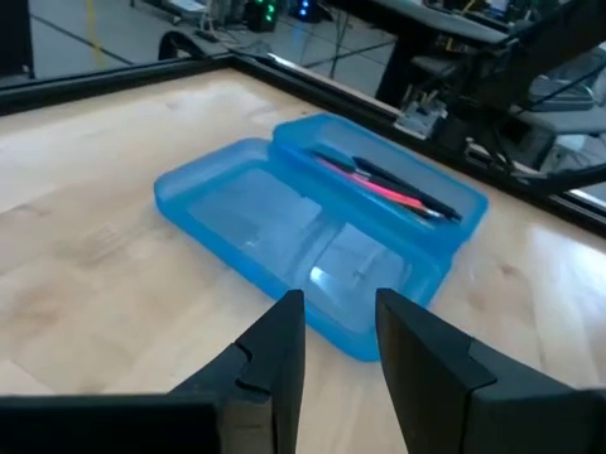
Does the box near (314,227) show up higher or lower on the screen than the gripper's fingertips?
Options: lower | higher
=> higher
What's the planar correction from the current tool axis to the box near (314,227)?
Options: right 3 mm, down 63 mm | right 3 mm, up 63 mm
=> right 3 mm, down 63 mm
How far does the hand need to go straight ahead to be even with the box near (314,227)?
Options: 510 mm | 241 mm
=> 241 mm
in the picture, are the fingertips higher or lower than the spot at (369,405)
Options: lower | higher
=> higher
